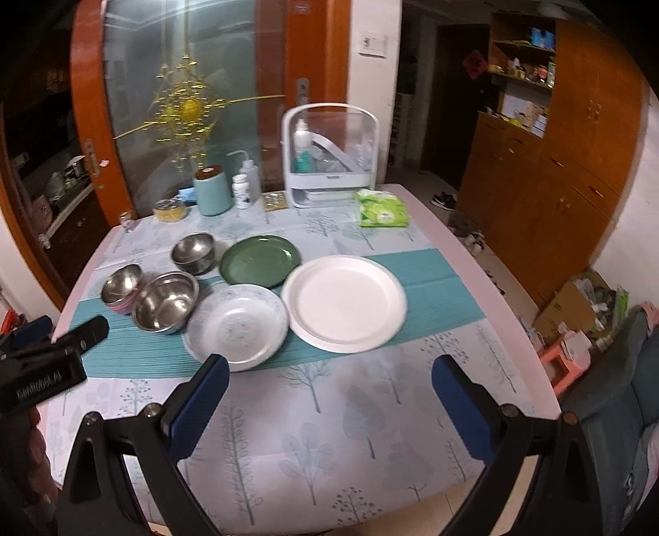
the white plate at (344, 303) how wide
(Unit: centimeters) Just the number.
22.1
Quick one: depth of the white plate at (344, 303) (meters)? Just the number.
0.467
